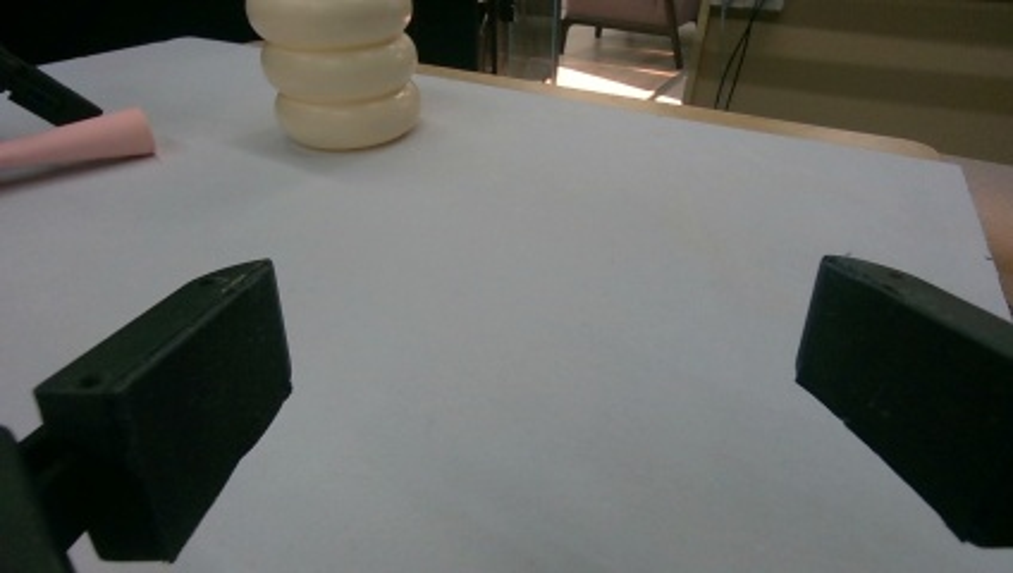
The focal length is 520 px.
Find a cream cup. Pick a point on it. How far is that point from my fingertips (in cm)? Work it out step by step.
Where the fingertips would meet: pixel (546, 316), depth ~ 11.2 cm
Cream cup: pixel (340, 72), depth ~ 32.2 cm
Ahead = object depth - fingertip depth = 32.2 - 11.2 = 21.0 cm
Right of the fingertips ~ -11.2 cm
Down from the fingertips ~ -13.9 cm
Total distance = sqrt(ahead**2 + right**2 + down**2) = sqrt(21.0**2 + (-11.2)**2 + (-13.9)**2) = 27.6 cm
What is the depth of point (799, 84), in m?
1.325
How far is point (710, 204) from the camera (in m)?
0.293
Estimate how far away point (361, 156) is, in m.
0.352
